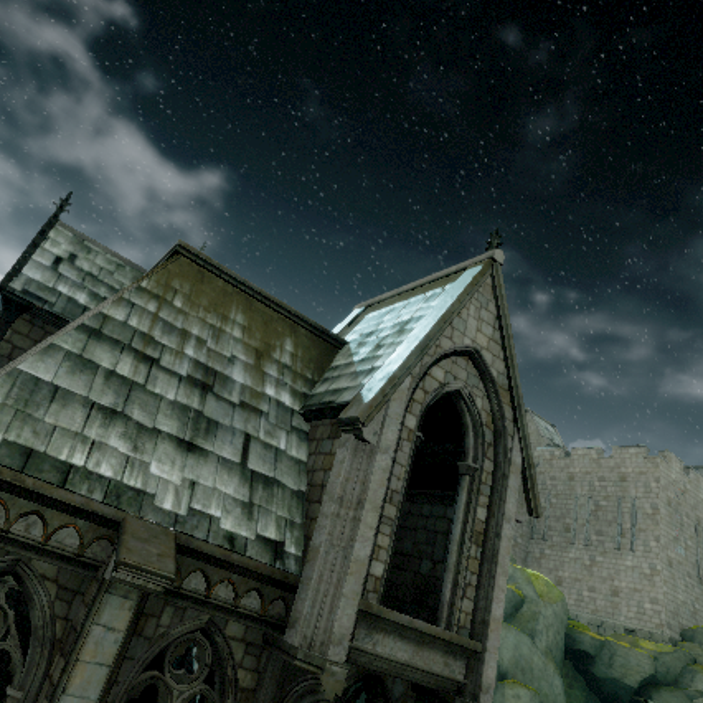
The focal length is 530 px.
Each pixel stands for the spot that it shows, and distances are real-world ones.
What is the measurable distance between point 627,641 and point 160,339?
111ft

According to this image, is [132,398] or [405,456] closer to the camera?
[132,398]

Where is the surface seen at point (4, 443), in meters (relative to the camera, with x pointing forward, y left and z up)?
(7.40, 5.14, -1.36)

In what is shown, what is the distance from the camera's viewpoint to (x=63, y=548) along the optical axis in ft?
24.6

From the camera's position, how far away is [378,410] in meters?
10.4

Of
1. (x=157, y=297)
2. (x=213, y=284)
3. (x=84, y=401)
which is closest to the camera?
(x=84, y=401)

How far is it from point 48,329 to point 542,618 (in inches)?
1154

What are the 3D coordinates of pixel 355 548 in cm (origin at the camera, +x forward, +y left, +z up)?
(952, -2, -342)

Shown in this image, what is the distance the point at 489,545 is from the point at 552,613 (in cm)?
2289

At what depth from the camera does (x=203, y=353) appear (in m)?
11.1

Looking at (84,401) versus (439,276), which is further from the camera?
(439,276)

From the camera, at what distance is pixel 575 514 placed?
42552 millimetres

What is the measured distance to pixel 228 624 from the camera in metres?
9.22

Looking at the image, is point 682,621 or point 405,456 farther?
point 682,621

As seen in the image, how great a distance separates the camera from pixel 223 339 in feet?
38.6

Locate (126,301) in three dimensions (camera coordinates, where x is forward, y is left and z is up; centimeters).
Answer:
(1037, 465, 103)

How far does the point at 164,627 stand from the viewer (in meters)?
8.55

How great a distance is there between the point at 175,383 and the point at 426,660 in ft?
22.8

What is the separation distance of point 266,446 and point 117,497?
3400mm

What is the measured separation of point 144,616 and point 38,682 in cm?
159

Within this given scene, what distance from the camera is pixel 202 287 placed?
480 inches

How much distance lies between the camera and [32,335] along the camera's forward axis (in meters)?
11.5

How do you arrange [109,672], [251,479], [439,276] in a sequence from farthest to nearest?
[439,276] → [251,479] → [109,672]
